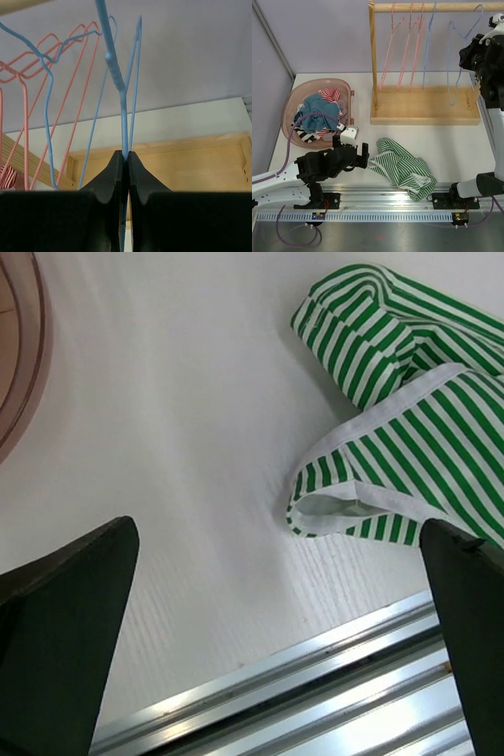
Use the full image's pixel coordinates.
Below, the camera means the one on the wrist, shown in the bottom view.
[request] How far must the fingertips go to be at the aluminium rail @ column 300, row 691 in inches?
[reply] approximately 7.9 inches
